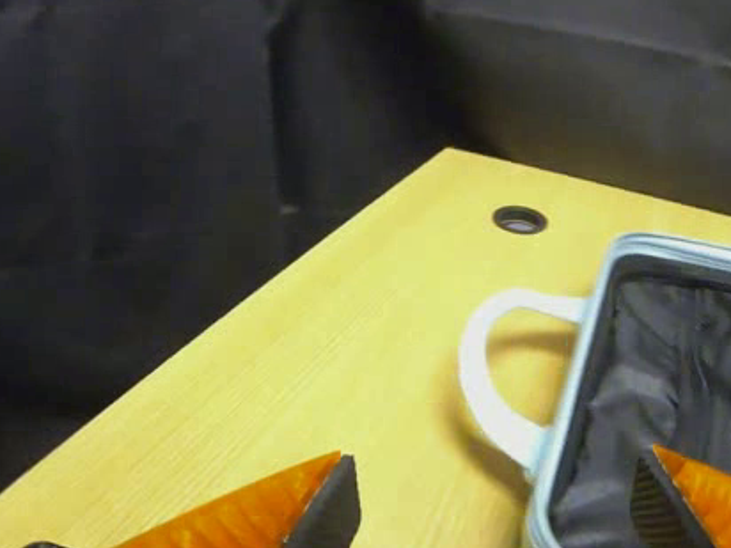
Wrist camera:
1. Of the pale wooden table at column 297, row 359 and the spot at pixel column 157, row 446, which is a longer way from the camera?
pale wooden table at column 297, row 359
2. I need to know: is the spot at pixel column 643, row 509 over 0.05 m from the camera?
yes
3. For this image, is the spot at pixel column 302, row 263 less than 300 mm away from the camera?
no
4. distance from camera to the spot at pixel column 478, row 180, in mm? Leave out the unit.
576
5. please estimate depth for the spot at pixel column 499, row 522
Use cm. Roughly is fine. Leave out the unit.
24
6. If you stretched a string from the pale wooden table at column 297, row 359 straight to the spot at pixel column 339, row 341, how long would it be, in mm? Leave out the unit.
31
